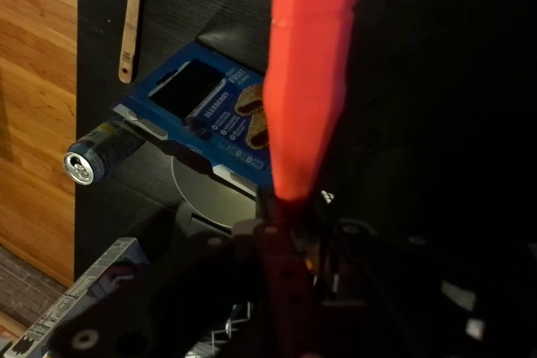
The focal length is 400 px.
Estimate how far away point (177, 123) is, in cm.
42.8
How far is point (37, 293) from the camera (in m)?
3.264
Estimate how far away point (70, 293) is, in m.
0.743
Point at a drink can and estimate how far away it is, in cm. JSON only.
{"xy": [101, 153], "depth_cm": 58.8}
